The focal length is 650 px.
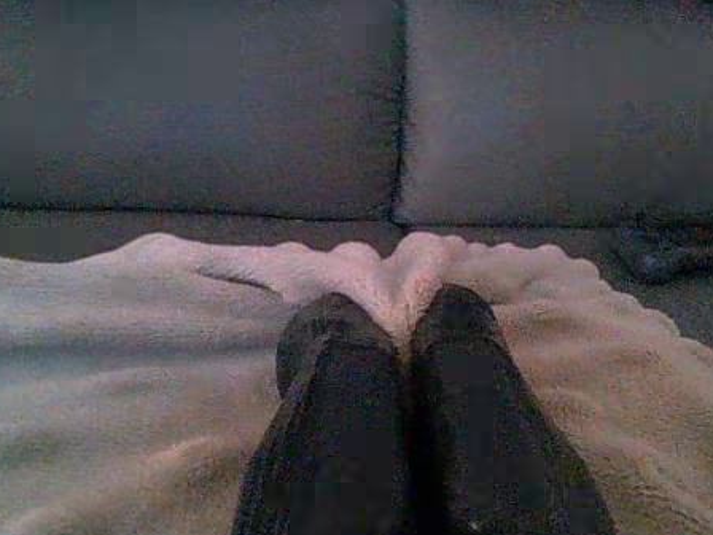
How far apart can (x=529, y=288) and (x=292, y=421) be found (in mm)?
81

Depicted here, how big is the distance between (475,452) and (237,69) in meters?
0.69

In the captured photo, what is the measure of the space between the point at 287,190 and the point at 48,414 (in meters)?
0.64

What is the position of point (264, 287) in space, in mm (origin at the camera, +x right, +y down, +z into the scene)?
(-17, 4, 120)

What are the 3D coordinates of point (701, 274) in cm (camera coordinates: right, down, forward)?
(37.3, 0.8, 70.4)

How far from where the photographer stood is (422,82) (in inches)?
28.76

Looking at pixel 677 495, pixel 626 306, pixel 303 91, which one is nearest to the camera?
pixel 677 495

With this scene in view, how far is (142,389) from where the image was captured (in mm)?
103

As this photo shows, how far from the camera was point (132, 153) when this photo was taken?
0.69m

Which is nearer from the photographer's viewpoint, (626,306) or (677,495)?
(677,495)

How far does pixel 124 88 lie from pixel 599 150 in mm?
529

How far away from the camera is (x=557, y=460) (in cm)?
6.2

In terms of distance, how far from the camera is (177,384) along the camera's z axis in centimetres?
10.4

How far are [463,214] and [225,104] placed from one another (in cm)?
29.7

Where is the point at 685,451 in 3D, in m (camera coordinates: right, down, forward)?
(0.049, 0.027, 0.096)

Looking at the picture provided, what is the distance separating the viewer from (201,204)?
0.72m

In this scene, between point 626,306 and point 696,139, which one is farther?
point 696,139

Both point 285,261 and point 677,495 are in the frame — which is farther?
point 285,261

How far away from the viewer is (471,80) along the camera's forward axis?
0.72 metres

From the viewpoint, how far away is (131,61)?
0.68 meters

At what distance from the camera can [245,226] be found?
712 mm

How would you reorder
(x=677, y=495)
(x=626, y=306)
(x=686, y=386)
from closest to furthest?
(x=677, y=495) → (x=686, y=386) → (x=626, y=306)
